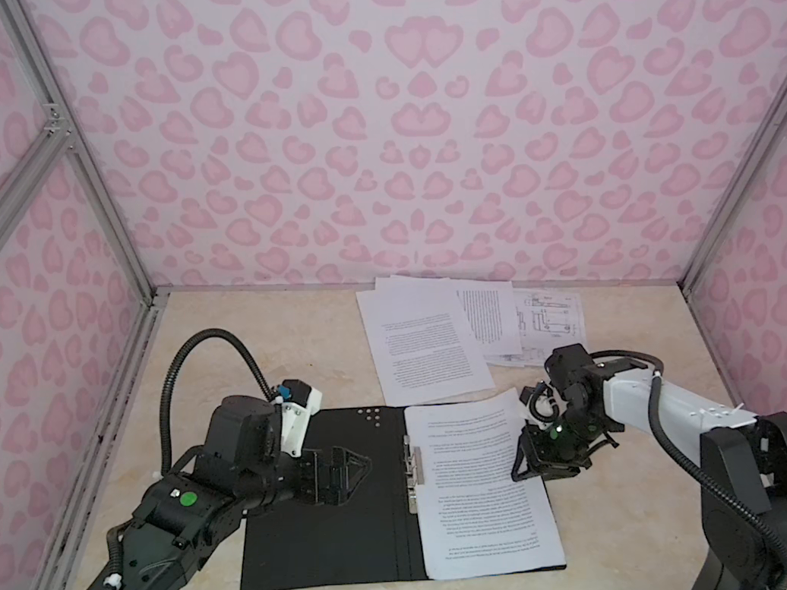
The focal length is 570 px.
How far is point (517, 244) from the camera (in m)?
1.188
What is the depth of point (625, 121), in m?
0.980
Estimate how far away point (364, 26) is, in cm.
87.2
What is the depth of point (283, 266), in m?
1.231
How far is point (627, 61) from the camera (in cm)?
91.4
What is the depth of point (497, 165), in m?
1.051
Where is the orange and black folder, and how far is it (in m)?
(371, 537), 0.884 m
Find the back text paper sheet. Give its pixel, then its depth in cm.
(490, 306), 118.9 cm
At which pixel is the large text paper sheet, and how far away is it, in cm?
(425, 348), 112.1 cm
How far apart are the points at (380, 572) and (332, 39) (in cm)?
82.0
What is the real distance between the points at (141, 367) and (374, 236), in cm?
53.5
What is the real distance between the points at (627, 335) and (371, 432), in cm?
56.8
